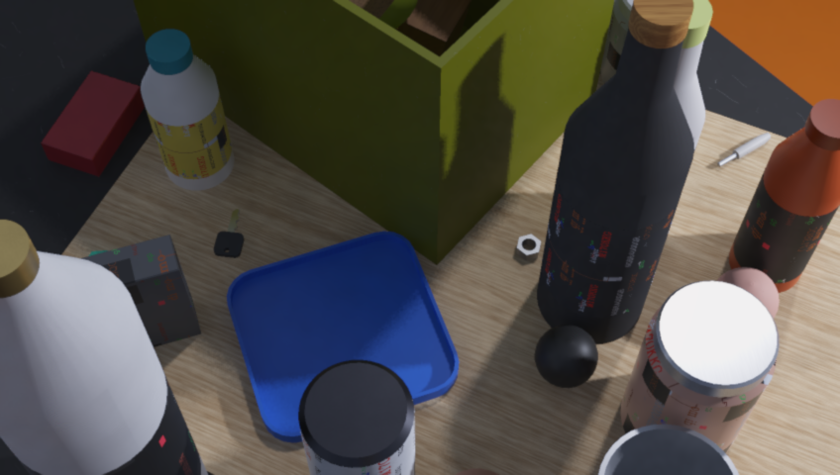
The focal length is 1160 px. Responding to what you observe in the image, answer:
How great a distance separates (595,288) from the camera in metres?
0.747

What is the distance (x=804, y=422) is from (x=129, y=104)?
549 millimetres

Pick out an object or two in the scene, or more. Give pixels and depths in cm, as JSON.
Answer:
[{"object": "bottle", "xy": [619, 182], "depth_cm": 65.1}, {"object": "can", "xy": [358, 422], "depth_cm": 65.1}]

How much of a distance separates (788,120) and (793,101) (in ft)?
0.067

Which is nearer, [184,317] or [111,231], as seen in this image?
[184,317]

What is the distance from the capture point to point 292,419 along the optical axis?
2.557 feet

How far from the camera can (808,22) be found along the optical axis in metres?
2.192

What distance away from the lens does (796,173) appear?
0.728 m

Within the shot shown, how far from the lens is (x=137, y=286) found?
2.433ft

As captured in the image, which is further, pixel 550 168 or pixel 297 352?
pixel 550 168

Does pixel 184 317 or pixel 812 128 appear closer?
pixel 812 128

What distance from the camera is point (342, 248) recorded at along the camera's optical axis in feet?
2.778

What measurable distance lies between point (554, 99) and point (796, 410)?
0.276 meters

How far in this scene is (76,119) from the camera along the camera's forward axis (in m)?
0.891

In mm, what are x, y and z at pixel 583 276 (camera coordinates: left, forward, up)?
(-105, 740, -25)

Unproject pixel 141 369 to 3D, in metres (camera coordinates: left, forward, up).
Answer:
(0.137, 0.569, -0.065)

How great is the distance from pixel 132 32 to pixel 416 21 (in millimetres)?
264

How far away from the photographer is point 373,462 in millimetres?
641
